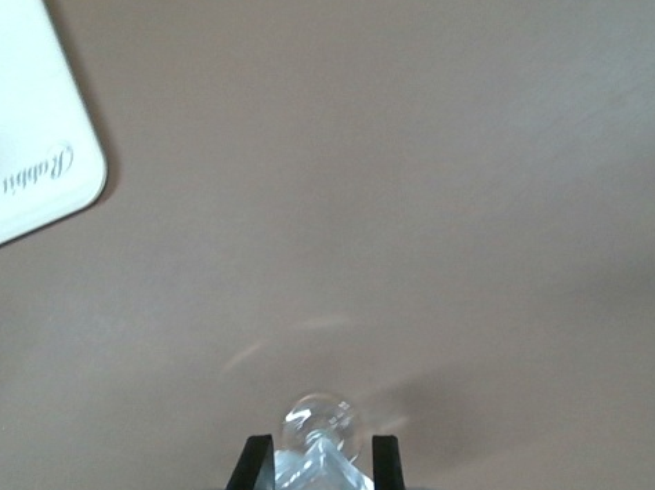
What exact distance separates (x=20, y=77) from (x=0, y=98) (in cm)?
2.6

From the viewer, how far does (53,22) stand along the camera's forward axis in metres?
0.478

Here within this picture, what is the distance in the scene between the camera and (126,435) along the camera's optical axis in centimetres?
47.8

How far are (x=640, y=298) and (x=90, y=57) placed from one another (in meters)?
0.498

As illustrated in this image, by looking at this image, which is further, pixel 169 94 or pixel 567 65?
pixel 169 94

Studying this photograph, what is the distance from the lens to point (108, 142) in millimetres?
473

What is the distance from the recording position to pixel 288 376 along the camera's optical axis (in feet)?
1.486

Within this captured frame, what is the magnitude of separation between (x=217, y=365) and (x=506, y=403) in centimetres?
24.5

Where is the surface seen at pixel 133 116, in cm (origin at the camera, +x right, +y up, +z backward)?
(-16.5, 10.9, -46.9)

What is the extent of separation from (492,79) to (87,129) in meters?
0.340

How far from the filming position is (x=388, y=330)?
1.440 feet

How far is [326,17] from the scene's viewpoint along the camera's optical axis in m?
0.441

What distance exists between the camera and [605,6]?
0.405 meters

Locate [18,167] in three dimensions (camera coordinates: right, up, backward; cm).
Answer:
(-26.9, 6.7, -48.2)

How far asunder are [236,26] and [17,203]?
246 millimetres

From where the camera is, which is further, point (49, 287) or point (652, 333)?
point (49, 287)

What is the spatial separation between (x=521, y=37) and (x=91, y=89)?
36.0cm

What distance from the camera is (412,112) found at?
1.415 feet

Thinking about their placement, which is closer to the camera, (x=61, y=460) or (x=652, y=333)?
(x=652, y=333)

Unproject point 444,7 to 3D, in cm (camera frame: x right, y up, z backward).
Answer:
(9.3, 18.8, -42.5)

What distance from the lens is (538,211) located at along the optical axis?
1.368 feet
